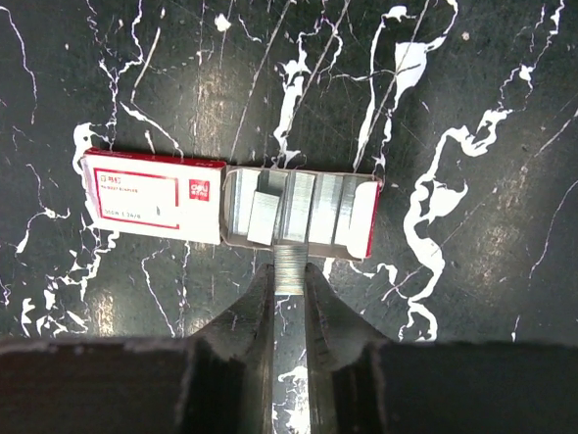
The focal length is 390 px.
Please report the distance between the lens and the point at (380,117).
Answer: 167 mm
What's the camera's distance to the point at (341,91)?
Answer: 166 mm
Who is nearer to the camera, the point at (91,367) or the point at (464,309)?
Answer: the point at (91,367)
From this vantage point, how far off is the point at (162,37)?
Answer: 170 mm
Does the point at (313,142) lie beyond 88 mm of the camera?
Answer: yes
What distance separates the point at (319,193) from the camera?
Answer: 183 mm
